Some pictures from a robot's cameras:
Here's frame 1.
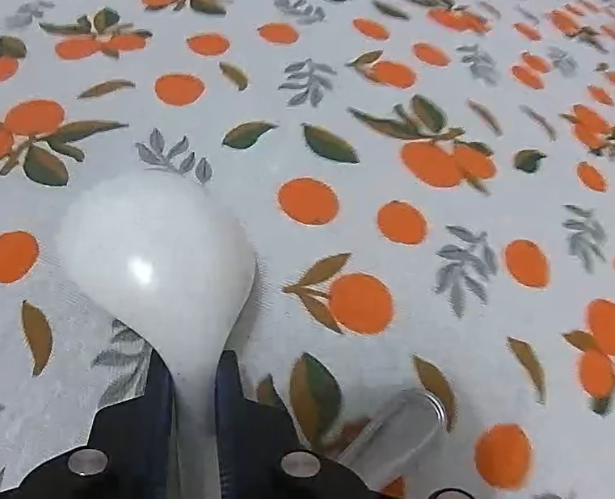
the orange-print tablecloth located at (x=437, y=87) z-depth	231 millimetres
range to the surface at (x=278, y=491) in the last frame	77 millimetres
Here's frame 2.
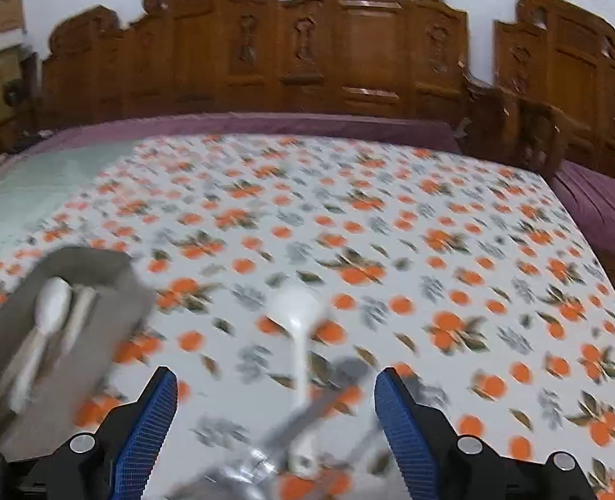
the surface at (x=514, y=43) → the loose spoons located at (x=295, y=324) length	1314 millimetres
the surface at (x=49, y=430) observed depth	169 millimetres
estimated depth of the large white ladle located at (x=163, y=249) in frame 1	125 millimetres
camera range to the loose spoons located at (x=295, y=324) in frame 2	276 millimetres
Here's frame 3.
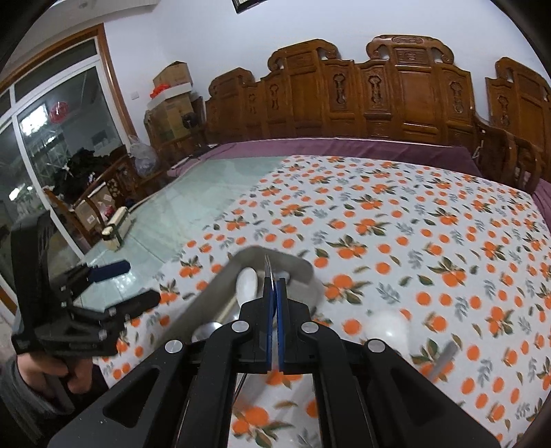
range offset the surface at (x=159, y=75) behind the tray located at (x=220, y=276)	1214 millimetres
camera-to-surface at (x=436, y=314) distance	192 millimetres
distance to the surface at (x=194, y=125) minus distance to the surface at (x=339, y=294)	1319 millimetres
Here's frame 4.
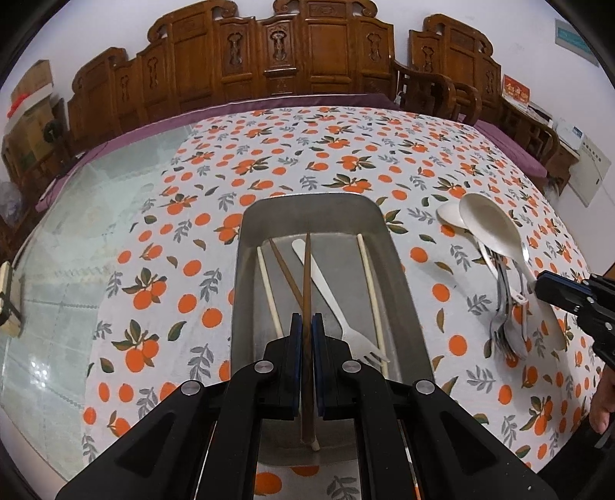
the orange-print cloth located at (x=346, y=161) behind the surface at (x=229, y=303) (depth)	137 millimetres
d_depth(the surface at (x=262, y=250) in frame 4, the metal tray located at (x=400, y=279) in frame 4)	71 millimetres
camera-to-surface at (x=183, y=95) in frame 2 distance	1300 millimetres
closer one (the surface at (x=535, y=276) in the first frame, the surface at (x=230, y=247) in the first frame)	the surface at (x=230, y=247) in the first frame
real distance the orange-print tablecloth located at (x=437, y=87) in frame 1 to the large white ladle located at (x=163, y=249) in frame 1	168 millimetres
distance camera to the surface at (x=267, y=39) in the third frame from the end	1155 millimetres
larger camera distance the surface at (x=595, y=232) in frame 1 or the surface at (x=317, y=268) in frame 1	the surface at (x=595, y=232) in frame 1
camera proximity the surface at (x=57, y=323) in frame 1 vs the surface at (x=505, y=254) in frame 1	the surface at (x=57, y=323) in frame 1
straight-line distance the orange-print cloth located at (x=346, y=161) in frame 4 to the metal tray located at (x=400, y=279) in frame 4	246 millimetres
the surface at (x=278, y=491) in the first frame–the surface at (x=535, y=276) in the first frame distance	136 millimetres
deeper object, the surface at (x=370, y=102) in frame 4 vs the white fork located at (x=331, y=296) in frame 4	the surface at (x=370, y=102) in frame 4
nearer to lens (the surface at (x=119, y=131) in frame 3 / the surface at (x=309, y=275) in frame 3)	the surface at (x=309, y=275) in frame 3
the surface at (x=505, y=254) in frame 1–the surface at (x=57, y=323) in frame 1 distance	156 millimetres
